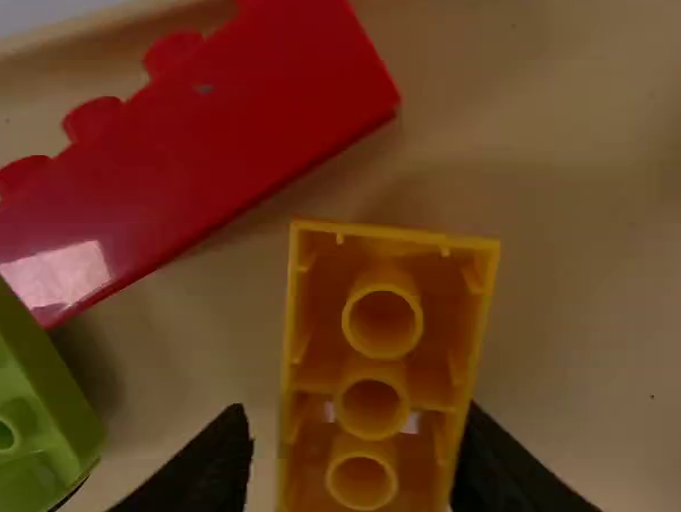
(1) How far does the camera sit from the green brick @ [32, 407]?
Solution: 89 mm
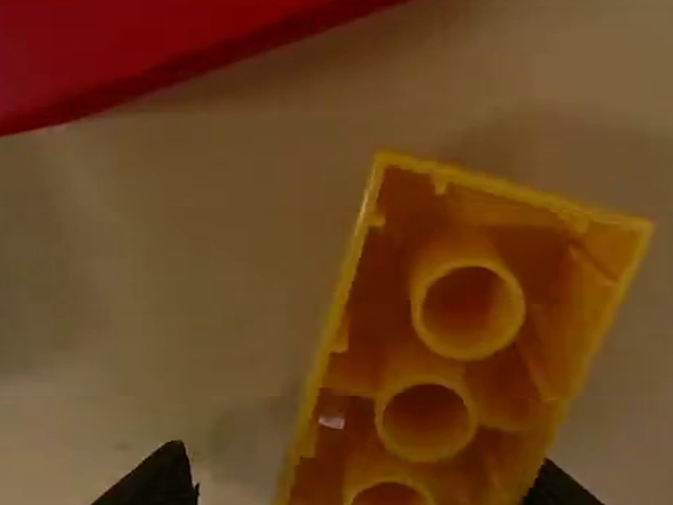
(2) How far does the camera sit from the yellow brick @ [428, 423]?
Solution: 78 mm
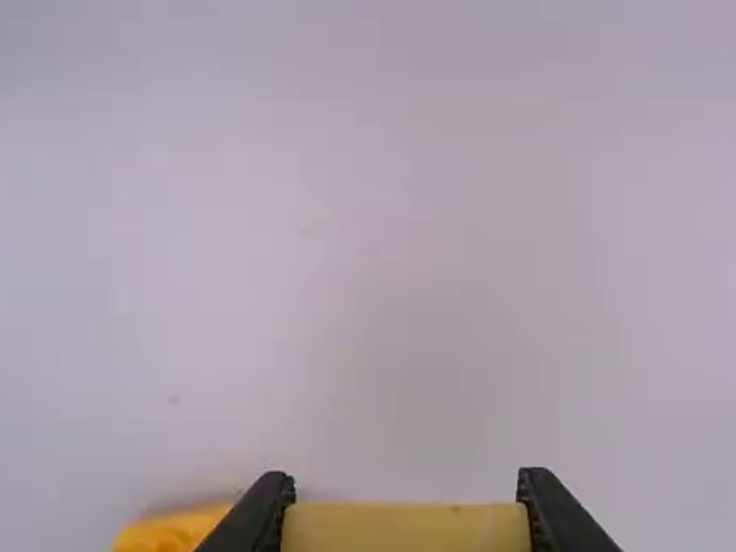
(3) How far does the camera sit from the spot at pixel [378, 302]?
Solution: 220 mm
